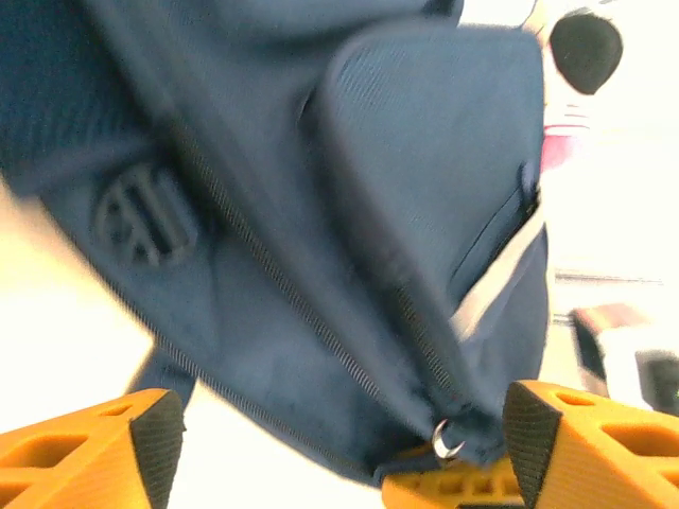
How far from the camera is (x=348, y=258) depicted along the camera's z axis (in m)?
0.146

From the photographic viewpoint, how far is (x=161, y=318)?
14.5cm

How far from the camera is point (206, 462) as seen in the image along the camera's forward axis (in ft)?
0.636

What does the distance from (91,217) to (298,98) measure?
7.8cm

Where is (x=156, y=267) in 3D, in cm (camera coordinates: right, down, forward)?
(-6.1, 0.5, 14.1)

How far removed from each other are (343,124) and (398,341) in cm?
7.8

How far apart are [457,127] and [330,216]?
82mm

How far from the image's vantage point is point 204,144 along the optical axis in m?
0.121

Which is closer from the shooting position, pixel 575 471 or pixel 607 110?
pixel 575 471

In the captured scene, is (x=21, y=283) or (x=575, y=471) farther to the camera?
(x=21, y=283)

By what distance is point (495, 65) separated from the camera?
0.210 m

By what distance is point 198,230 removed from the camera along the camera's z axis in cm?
14.3

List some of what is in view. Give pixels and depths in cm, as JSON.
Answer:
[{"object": "bag", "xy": [319, 212], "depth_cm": 14.0}]

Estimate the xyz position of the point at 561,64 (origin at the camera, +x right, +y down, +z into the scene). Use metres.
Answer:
(0.245, -0.203, 0.442)

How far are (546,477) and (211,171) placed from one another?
11.2cm

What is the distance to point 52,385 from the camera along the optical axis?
148mm

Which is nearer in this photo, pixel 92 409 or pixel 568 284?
pixel 92 409

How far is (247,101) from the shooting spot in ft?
0.413
